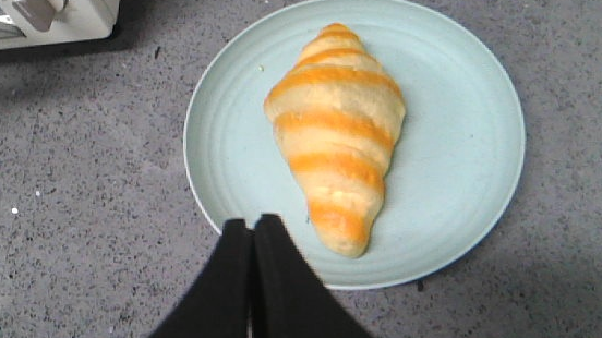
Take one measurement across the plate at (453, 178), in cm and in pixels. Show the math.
True span ≈ 20.0 cm
Edges: (212, 63), (504, 210)
Span in pixels = √((504 − 212)² + (210 − 63)²) = 327 px
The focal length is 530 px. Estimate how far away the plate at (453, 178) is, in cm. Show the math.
Depth = focal length × true span ÷ span in pixels = 530 × 20.0 ÷ 327 = 32.4 cm
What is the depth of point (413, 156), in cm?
33.0
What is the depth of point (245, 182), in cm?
34.1
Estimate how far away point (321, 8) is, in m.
0.378
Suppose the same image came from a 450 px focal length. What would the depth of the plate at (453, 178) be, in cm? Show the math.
Depth = focal length × true span ÷ span in pixels = 450 × 20.0 ÷ 327 = 27.5 cm
